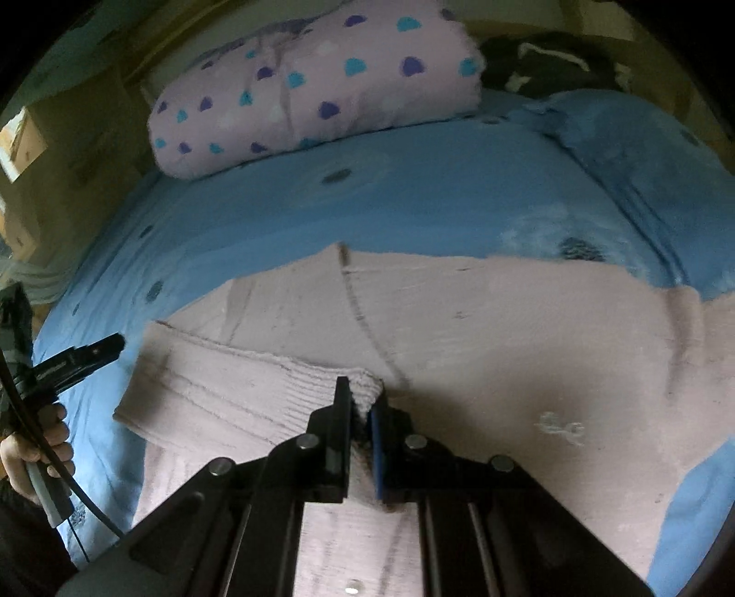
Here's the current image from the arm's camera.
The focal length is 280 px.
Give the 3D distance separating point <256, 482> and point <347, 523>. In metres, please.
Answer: Best guess: 0.127 m.
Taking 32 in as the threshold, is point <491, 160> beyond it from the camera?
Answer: No
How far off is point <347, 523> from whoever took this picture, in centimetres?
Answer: That's 14.7 cm.
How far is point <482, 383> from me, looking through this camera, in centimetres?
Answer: Estimated at 18.3 cm.
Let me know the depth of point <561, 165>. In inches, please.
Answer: Roughly 12.3 in.
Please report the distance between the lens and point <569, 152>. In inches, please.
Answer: I'd estimate 12.7 in.
